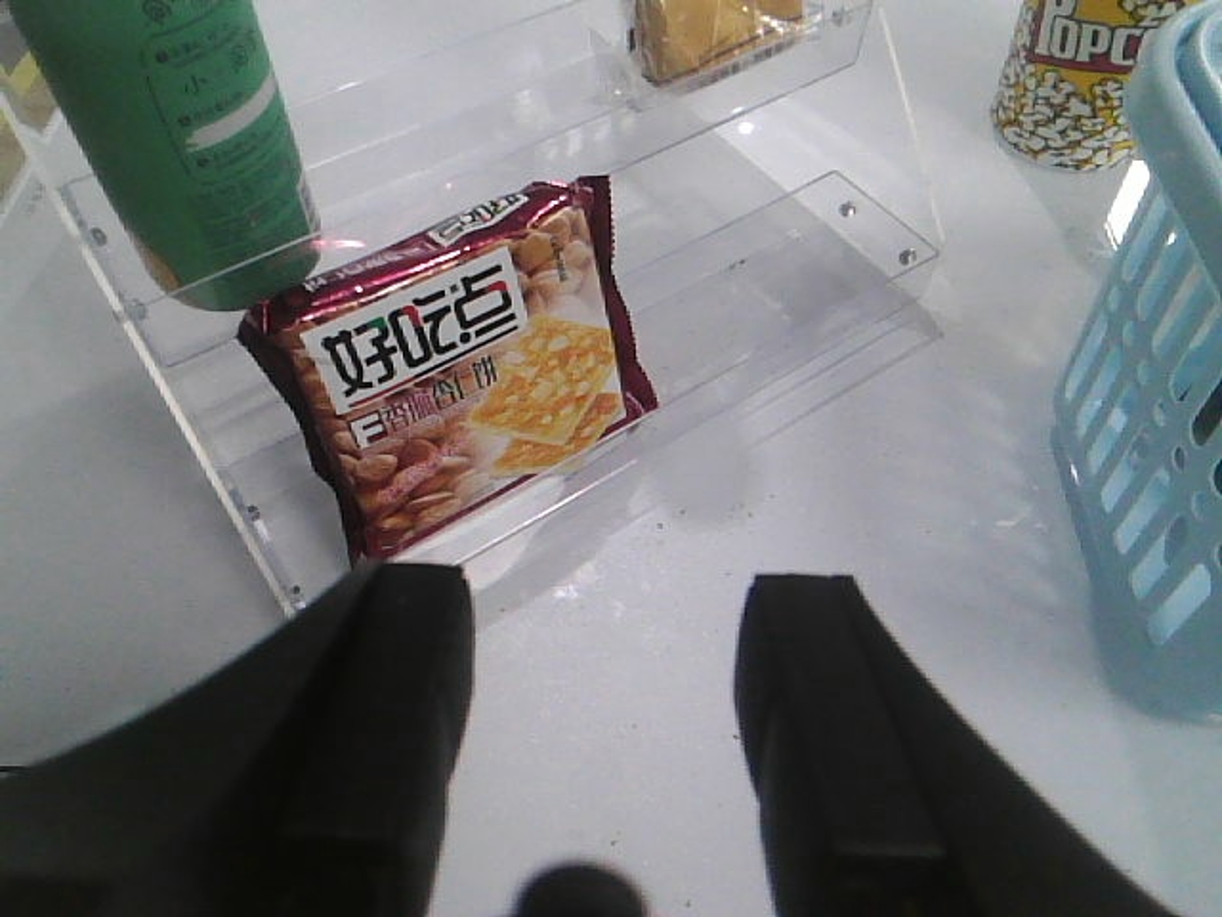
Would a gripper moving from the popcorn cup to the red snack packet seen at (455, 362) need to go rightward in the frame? no
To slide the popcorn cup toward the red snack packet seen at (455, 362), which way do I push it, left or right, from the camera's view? left
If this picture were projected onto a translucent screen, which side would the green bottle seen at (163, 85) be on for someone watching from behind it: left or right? right
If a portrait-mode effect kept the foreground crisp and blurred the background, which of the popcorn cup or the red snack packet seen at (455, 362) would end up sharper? the red snack packet
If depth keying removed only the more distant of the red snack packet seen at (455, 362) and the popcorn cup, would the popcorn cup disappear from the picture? yes
